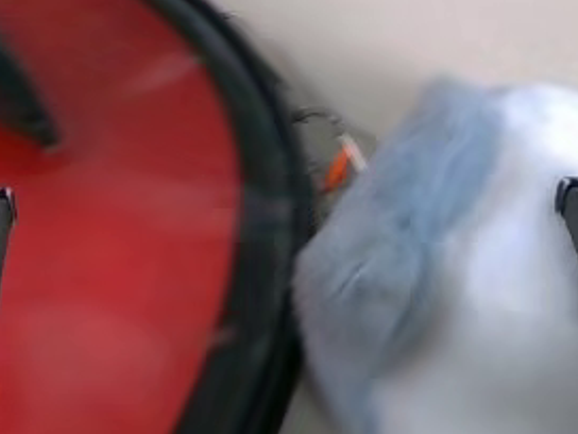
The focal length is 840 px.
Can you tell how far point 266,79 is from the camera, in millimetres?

202 mm

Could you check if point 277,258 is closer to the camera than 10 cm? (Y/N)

N

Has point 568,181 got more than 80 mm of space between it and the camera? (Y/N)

Y

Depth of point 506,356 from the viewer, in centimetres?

11.3 cm

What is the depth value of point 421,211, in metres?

0.124 m

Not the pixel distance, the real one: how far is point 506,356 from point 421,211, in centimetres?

2.3 cm

